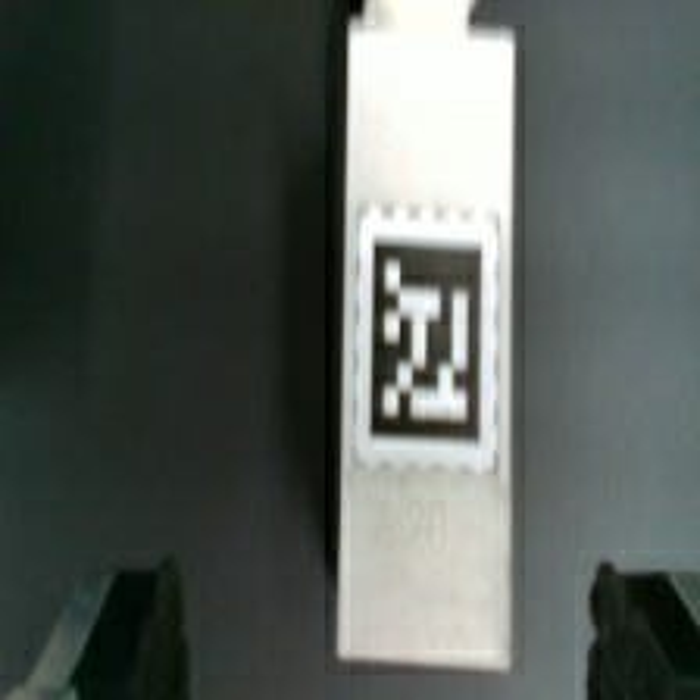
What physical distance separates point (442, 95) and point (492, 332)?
0.085 ft

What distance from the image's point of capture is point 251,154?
12.0 centimetres

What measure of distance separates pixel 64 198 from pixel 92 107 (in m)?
0.014

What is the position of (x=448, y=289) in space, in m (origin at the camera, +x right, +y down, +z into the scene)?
(0.017, -0.006, 0.089)

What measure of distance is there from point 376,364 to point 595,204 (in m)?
0.068

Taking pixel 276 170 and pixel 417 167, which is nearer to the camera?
pixel 417 167

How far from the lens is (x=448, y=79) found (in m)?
0.091

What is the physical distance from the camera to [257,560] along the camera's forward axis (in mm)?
116

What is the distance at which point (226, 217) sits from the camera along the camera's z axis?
119 mm

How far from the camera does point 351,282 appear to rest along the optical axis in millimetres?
89

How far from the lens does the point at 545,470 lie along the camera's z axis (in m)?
0.119

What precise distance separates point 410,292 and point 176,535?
0.066 metres

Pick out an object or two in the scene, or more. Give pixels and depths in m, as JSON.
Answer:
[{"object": "leg", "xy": [423, 314], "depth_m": 0.089}]

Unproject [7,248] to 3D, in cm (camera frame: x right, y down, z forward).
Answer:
(-8.2, -1.3, 11.7)

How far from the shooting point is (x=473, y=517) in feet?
0.287

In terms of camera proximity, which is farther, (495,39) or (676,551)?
(676,551)

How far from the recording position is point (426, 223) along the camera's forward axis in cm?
8.9

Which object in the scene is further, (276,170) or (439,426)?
(276,170)
